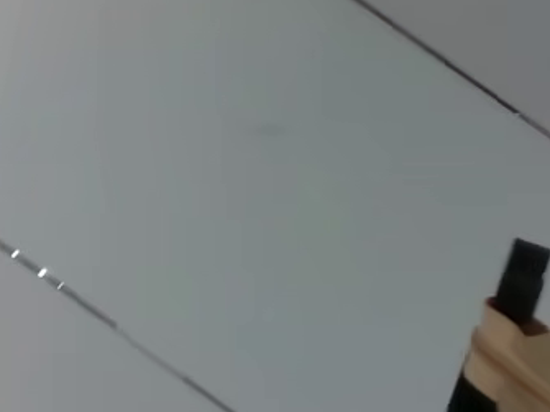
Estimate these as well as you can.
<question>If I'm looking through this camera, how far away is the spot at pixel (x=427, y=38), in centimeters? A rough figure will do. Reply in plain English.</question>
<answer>The spot at pixel (x=427, y=38) has a depth from the camera of 97 cm.</answer>
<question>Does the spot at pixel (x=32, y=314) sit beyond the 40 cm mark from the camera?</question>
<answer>yes</answer>
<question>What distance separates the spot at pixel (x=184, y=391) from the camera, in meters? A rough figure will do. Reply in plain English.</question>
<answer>The camera sees the spot at pixel (x=184, y=391) at a depth of 0.93 m.</answer>
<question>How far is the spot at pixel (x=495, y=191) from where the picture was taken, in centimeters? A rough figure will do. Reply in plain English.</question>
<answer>Seen from the camera, the spot at pixel (x=495, y=191) lies at a depth of 97 cm.</answer>
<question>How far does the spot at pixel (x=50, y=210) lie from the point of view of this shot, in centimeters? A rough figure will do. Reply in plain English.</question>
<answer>The spot at pixel (x=50, y=210) appears at a camera distance of 95 cm.</answer>
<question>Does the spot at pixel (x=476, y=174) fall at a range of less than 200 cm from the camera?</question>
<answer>yes</answer>
